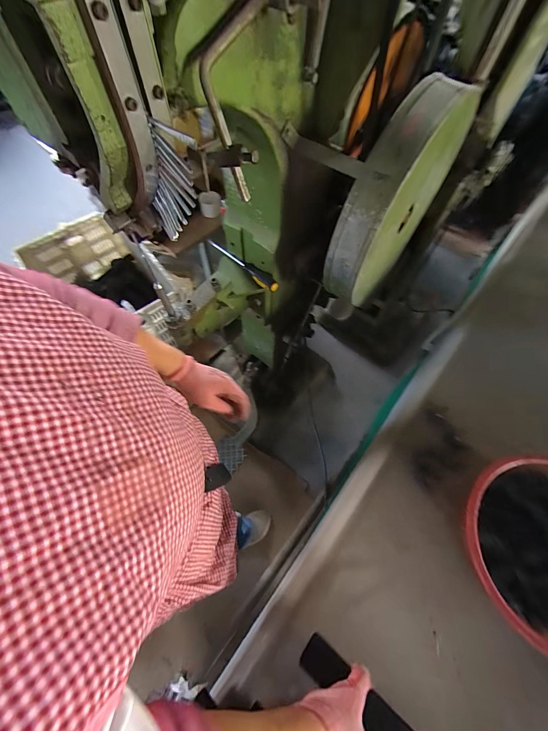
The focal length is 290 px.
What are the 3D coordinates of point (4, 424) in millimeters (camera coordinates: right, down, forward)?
(-163, 36, 178)

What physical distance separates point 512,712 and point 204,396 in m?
0.707

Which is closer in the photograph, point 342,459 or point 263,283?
point 263,283

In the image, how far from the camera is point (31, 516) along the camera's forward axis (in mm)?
167

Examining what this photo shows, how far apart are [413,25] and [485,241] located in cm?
168.0

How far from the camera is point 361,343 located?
5.171 ft

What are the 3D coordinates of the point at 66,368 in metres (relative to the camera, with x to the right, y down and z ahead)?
(-0.161, 0.002, 0.228)

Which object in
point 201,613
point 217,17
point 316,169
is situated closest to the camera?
point 217,17

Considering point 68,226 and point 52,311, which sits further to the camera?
point 68,226

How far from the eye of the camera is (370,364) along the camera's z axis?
157.6 centimetres

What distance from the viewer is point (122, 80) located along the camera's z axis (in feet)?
0.695

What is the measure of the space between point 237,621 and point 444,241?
7.640ft

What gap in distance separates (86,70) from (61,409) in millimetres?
237

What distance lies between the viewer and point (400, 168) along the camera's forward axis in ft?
1.480

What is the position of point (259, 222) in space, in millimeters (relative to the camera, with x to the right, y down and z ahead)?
(-32, -314, 644)

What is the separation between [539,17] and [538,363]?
77.1 centimetres

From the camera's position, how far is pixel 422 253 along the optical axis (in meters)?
1.221

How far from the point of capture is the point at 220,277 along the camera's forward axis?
711 mm

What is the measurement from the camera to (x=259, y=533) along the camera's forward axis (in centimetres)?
116.7

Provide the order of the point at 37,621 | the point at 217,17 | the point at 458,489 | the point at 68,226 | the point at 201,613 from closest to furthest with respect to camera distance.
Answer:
the point at 37,621, the point at 217,17, the point at 458,489, the point at 201,613, the point at 68,226

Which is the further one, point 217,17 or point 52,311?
point 217,17

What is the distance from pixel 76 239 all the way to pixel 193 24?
1.505 metres

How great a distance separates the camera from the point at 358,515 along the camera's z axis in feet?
1.936
